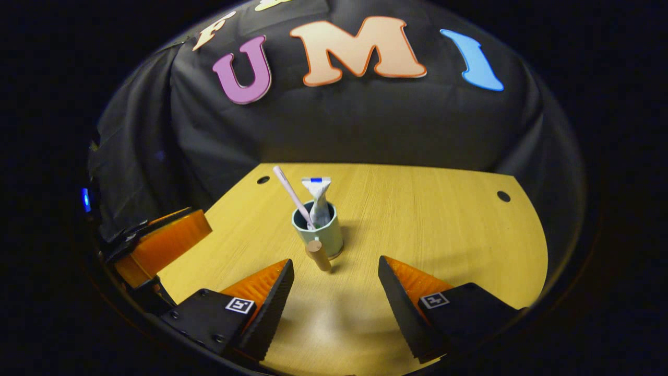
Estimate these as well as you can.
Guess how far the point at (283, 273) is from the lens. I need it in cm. It's 11.1 centimetres away.
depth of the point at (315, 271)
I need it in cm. About 29.0 centimetres.
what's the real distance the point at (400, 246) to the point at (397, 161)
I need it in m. About 0.375 metres.
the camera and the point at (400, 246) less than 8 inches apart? No.
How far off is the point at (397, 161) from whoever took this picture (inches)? 22.2 inches or so.
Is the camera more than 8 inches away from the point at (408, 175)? Yes.
